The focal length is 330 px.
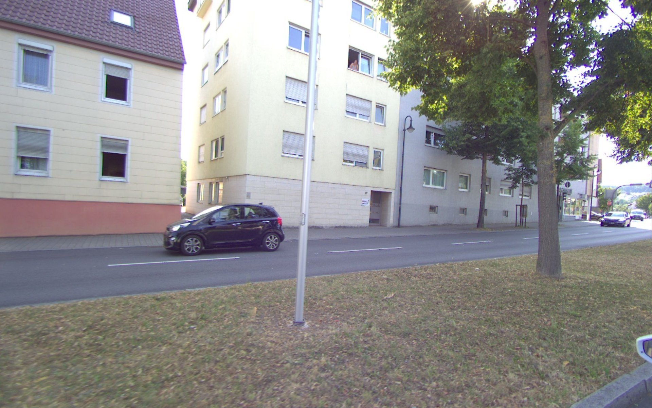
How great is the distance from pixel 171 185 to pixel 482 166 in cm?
1986

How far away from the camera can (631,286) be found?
5.89 m

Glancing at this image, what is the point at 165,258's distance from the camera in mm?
8398

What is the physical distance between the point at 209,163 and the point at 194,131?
5.18 m

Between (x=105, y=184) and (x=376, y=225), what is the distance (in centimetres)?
1362

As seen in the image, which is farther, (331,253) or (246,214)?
(246,214)

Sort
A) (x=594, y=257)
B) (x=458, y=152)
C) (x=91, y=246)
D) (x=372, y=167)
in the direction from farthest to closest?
(x=458, y=152)
(x=372, y=167)
(x=91, y=246)
(x=594, y=257)

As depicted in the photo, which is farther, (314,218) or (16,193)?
(314,218)

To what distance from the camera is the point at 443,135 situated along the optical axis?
2125 centimetres

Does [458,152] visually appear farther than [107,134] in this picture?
Yes

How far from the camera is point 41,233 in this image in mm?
11806

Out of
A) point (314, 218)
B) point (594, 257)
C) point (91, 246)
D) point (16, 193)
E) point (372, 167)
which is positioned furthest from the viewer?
point (372, 167)

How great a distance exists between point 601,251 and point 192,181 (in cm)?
2389

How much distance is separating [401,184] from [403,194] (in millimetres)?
657

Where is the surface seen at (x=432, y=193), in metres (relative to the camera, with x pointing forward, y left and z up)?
(23.91, -7.41, 0.90)

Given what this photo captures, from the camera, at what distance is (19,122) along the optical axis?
37.5 ft

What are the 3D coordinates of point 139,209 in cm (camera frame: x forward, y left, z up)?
(1344, 760, -11)

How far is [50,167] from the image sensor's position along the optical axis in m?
11.9

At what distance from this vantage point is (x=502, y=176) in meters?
27.2

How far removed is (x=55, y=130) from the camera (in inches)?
471

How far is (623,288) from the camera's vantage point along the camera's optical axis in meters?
5.83

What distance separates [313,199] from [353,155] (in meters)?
3.71

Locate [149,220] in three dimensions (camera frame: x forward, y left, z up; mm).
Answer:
(13641, 7284, -559)
